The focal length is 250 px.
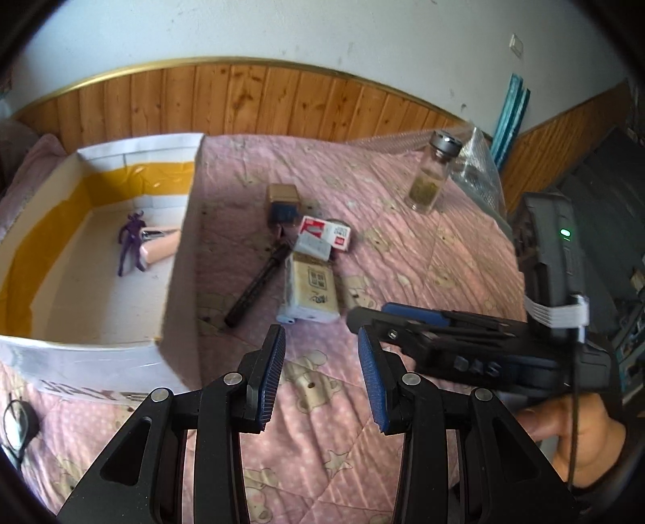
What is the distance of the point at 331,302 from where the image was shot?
0.855ft

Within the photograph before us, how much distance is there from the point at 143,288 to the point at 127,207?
0.572 ft

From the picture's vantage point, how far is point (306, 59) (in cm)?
48.2

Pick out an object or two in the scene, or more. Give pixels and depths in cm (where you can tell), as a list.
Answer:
- black pen-like stick (258, 282): 27.2 cm
- small purple figurine (131, 241): 26.0 cm
- cream-coloured flat pack (313, 290): 25.7 cm
- small white box (314, 244): 31.8 cm
- pink quilt (402, 225): 44.4 cm
- open cardboard box (177, 282)

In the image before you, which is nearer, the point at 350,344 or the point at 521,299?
the point at 350,344

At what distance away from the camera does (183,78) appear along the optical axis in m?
0.416

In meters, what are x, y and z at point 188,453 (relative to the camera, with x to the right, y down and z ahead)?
(-0.110, 0.156, 0.143)

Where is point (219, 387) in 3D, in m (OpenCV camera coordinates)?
(-0.033, 0.040, 0.071)

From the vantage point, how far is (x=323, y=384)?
0.219 m

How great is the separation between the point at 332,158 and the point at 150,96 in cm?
52.6

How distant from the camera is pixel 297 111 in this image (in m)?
0.591

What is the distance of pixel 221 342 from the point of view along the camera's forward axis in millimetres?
223

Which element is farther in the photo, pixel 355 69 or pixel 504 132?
pixel 504 132

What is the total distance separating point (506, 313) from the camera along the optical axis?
0.352 metres

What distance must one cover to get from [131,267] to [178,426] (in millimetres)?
267

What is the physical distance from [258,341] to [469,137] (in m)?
1.002

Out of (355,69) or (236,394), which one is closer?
(236,394)

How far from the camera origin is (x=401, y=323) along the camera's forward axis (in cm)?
13.7
